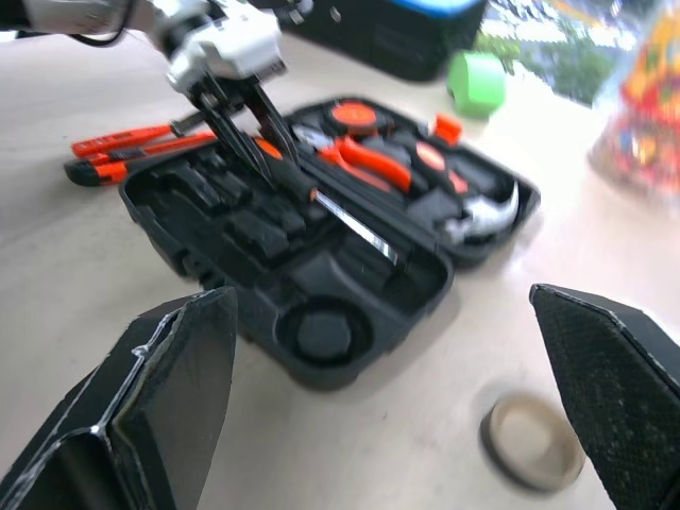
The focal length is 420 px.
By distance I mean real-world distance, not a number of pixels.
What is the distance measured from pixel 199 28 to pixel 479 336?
0.290m

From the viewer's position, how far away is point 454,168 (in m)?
0.382

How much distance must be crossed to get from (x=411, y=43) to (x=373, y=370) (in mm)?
432

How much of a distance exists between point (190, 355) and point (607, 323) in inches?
2.83

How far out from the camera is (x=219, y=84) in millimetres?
307

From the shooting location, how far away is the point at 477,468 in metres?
0.224

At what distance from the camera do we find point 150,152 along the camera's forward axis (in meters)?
0.379

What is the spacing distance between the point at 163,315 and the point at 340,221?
0.254 metres

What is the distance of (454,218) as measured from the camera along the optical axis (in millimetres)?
340

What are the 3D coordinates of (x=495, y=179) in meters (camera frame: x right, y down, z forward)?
(0.144, -0.070, 0.380)

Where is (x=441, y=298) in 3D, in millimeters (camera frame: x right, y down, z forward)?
(69, 27, 277)

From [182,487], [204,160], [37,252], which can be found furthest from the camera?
[204,160]

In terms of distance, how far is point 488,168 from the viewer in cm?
38.9

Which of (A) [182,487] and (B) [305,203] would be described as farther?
(B) [305,203]

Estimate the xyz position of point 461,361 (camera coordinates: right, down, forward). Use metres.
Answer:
(0.079, 0.067, 0.267)

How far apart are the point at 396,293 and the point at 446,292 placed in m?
0.033

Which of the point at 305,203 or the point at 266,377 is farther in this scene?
the point at 305,203

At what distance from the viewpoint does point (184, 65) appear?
295 millimetres

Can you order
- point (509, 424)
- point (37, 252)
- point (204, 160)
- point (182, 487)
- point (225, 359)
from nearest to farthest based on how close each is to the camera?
point (182, 487)
point (225, 359)
point (509, 424)
point (37, 252)
point (204, 160)

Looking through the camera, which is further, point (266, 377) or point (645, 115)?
point (645, 115)

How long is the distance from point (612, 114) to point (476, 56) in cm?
16.9

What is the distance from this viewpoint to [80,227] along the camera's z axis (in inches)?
12.64

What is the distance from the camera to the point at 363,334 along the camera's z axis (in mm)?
265
